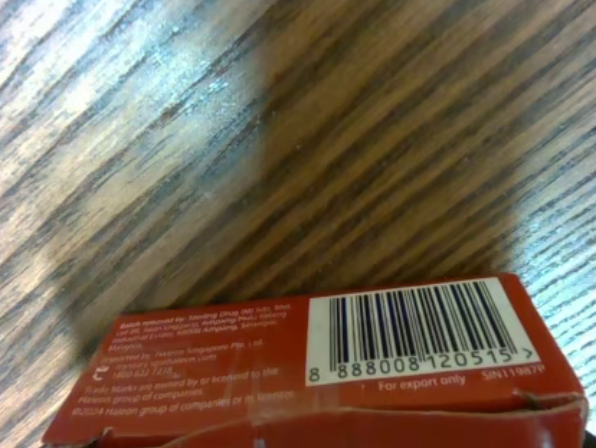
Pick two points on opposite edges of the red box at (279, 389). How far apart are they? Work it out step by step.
Physical size ≈ 7.2 cm
Edges: (72, 390), (580, 388)
Apparent size = sqrt((580 - 72)^2 + (390 - 388)^2) = 508 px
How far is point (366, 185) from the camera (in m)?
0.074
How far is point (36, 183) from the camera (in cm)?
7.4
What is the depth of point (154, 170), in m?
0.073
